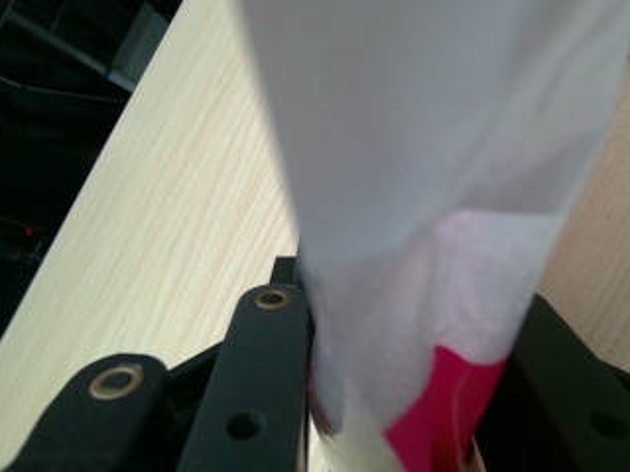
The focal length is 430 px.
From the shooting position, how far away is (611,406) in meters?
0.052

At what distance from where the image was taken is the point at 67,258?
39.6cm

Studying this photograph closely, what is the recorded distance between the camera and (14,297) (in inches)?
56.56

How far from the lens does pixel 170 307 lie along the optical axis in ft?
0.822

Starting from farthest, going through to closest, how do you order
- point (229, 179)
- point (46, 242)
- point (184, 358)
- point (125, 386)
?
point (46, 242) > point (229, 179) > point (184, 358) > point (125, 386)

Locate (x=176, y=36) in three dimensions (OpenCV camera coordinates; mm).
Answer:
(-129, -187, 403)

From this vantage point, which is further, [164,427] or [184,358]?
[184,358]

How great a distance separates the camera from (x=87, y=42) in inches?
54.15

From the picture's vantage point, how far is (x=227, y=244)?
0.762 ft

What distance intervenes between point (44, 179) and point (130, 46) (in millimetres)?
553

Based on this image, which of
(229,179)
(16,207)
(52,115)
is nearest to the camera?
(229,179)

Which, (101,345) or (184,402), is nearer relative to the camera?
(184,402)

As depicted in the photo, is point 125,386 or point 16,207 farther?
point 16,207

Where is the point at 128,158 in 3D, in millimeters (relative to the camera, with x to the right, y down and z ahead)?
(-160, -67, 376)

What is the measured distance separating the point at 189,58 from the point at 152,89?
59 millimetres

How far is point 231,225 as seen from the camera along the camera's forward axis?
0.776ft

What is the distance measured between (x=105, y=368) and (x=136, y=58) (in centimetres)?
164.2

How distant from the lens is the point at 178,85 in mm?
357

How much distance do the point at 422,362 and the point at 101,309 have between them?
0.298 m

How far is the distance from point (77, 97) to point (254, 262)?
4.993 feet

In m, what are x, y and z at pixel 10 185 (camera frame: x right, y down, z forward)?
(-1.030, -0.171, 1.494)

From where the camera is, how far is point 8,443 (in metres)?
0.339

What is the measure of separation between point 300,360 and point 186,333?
185mm
